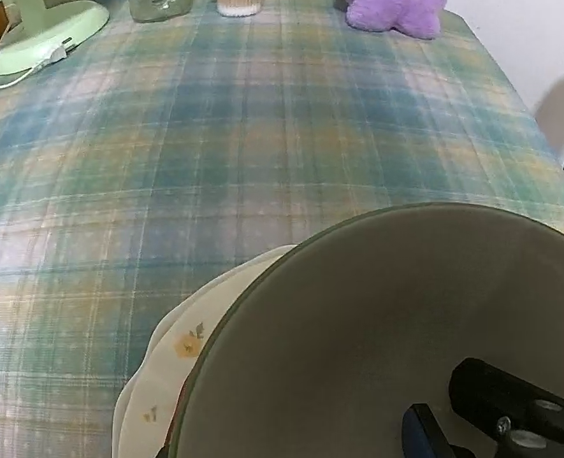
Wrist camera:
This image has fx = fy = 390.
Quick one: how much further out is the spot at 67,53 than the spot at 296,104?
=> 0.066 m
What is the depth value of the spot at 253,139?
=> 0.296 m
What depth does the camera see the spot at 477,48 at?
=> 0.450 m
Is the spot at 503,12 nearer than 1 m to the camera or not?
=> yes
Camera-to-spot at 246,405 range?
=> 0.079 m
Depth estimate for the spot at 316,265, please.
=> 0.087 m
